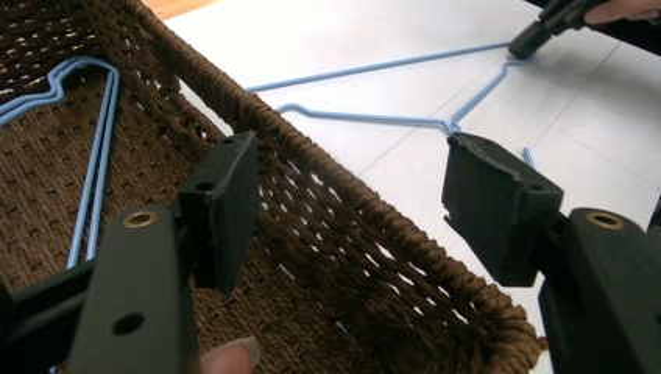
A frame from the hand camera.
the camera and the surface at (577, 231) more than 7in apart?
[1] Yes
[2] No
2
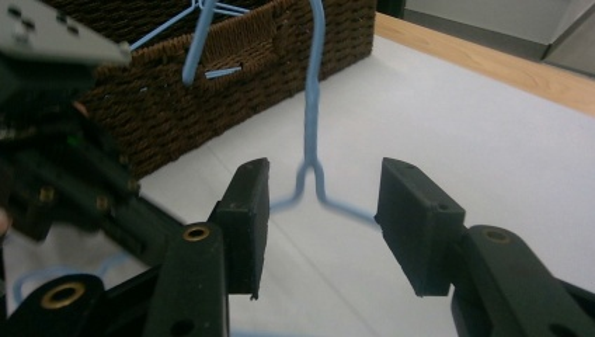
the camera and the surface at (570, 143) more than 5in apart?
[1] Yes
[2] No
1
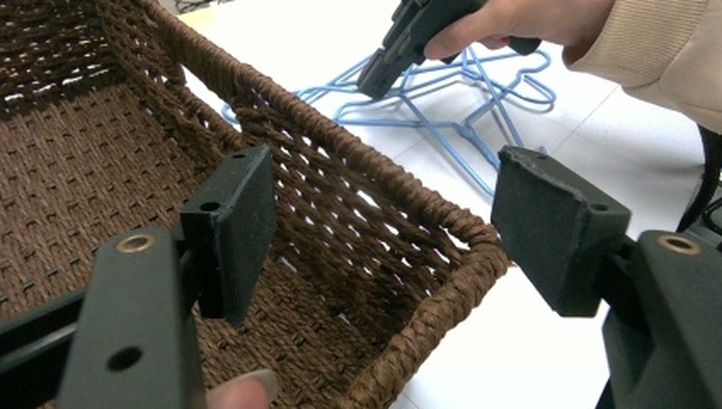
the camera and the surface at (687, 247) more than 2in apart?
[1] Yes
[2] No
1
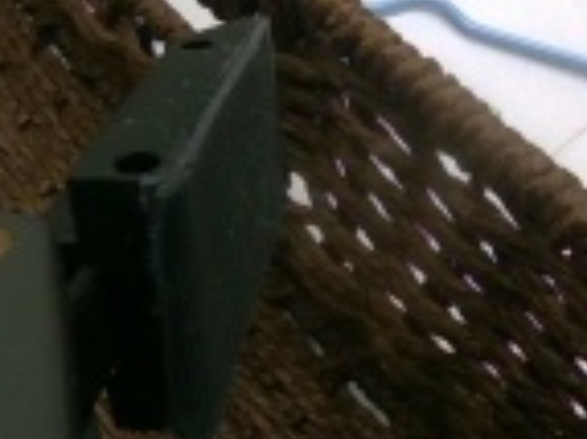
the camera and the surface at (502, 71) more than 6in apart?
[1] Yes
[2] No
1
